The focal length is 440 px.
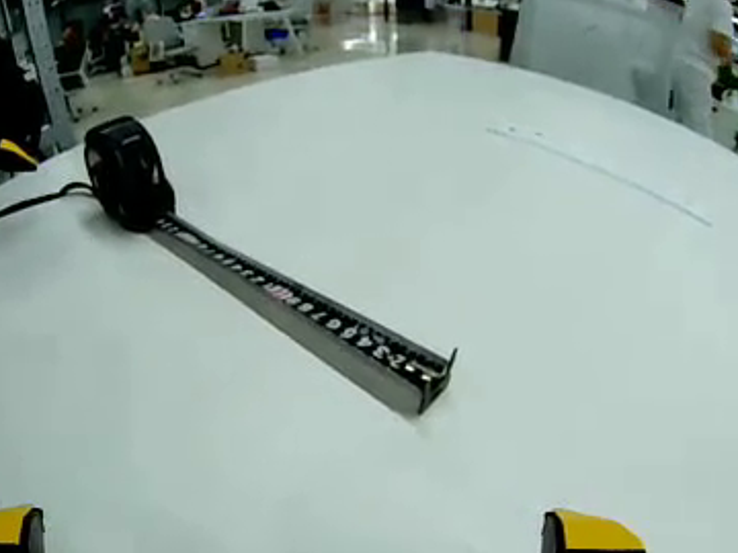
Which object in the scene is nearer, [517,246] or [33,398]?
[33,398]

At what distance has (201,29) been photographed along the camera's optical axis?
12.792 ft

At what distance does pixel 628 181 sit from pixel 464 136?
0.177 m

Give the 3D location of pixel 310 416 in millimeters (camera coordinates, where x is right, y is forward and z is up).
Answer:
(-24, 175, -59)

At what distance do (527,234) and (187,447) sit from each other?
0.245 meters

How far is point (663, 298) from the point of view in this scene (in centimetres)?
24.2

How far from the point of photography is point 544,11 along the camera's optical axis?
0.922m

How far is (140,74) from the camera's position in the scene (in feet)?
13.763

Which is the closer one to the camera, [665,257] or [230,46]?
[665,257]

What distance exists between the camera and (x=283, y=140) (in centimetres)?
45.0

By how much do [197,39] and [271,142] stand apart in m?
4.597

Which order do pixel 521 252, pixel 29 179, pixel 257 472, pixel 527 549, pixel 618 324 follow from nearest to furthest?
pixel 527 549
pixel 257 472
pixel 618 324
pixel 521 252
pixel 29 179

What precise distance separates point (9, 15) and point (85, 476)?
5.597ft

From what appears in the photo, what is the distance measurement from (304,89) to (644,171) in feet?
1.744

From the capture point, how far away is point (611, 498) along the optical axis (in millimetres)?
145

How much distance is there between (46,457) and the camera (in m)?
0.142

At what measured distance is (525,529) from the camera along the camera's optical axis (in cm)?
13.7

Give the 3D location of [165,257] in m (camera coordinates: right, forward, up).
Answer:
(-0.133, 0.263, 0.014)

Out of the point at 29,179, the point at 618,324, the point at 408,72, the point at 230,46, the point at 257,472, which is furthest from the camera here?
the point at 230,46

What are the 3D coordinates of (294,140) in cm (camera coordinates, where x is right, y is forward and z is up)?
(-7.7, 44.7, 14.7)

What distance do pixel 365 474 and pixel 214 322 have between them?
113 millimetres

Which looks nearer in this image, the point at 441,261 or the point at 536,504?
the point at 536,504

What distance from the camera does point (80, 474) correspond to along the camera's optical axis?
0.140 meters
